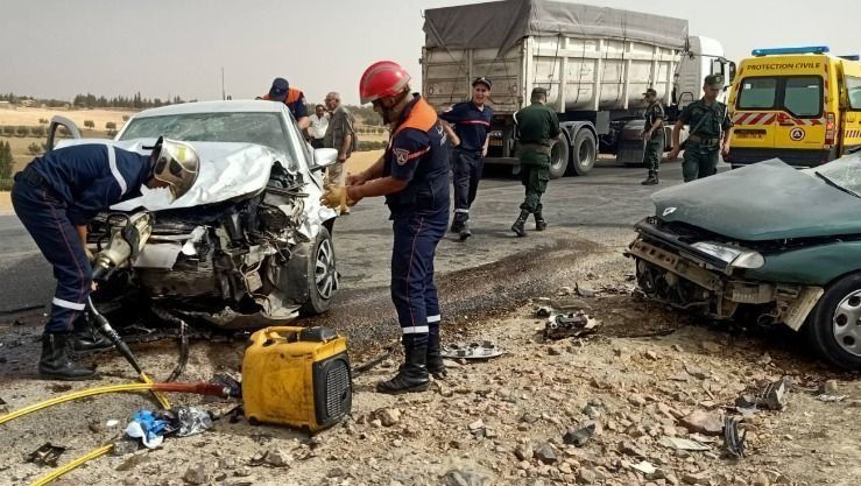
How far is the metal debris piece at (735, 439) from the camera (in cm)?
341.4
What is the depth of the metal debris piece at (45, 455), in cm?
323.2
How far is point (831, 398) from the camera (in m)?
3.994
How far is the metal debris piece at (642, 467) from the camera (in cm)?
317.2
